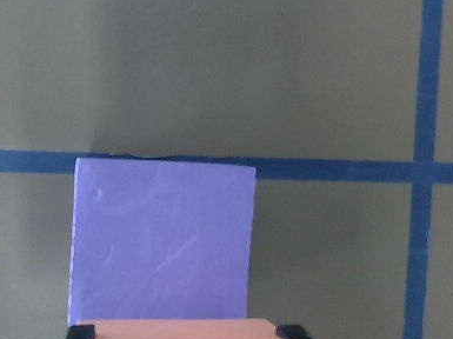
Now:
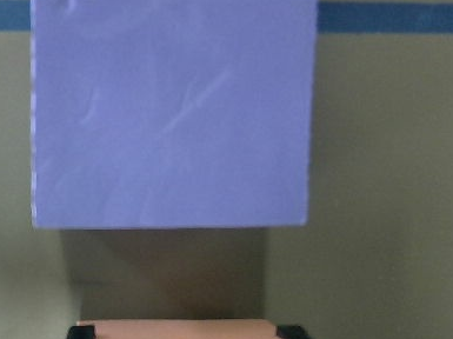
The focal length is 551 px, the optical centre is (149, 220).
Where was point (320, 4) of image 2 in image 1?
[275, 159]
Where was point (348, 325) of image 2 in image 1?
out of view
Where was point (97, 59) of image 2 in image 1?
[113, 227]
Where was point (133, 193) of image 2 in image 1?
[133, 311]
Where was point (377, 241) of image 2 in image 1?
[315, 331]
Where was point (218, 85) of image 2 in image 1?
[189, 244]
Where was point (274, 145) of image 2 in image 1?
[225, 283]
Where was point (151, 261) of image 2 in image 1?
hidden
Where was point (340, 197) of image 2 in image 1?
[288, 297]
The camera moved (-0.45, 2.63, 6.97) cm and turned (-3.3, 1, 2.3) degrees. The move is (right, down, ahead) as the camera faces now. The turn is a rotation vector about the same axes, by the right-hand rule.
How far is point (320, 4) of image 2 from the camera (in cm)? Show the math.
Match in image 1: (275, 159)
Lens distortion: small
With the camera's turn undone = (275, 159) rotated by (3.3, -1, -2.3) degrees = (263, 122)
Disparity in y = 122 - 4 = 118 px
Pixels from centre = 122 - 220 = -98 px
Depth = (focal length * move down - pixels from centre * move ahead) / disparity = (551 * 2.63 - (-98) * 6.97) / 118 = (1449.13 - (-683.06)) / 118 = 2132.19 / 118 = 18.1 cm
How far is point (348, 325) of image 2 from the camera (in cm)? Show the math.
Match in image 1: out of view, so can't triangulate
Depth: about 19.3 cm
